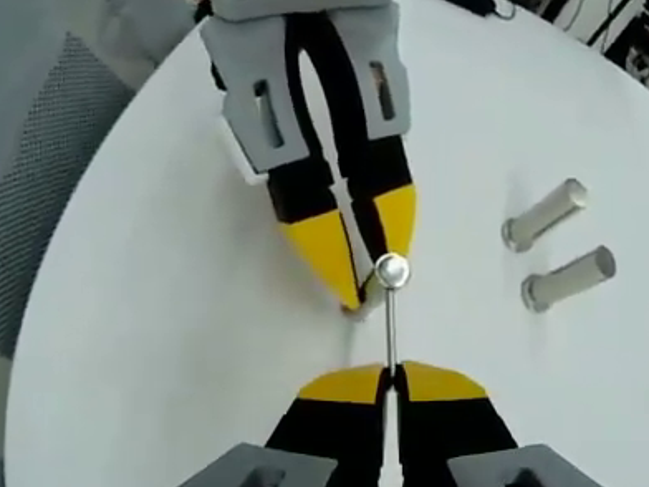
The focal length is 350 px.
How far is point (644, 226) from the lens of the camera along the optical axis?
240mm

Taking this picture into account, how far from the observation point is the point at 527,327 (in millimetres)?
189

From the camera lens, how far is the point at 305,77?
239 millimetres

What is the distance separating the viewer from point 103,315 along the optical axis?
160 millimetres

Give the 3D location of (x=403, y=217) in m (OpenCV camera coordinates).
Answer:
(0.033, -0.011, 0.145)

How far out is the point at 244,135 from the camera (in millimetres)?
118

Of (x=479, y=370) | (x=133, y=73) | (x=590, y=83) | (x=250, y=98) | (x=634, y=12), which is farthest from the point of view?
(x=634, y=12)

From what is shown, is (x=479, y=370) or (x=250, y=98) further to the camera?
(x=479, y=370)

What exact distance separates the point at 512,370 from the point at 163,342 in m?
0.193

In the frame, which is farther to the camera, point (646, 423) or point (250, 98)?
point (646, 423)

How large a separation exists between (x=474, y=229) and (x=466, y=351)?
0.079m

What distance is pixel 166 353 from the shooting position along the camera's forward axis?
160 mm

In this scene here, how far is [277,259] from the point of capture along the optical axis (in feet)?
0.611

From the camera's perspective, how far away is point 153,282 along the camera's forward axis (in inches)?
6.76

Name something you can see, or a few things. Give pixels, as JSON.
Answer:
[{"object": "thin cotter pin", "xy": [389, 342]}]

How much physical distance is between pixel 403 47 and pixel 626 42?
2.333 meters

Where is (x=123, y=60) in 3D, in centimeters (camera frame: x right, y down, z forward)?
(-17.1, -13.9, 22.3)

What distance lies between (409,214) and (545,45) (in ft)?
1.260
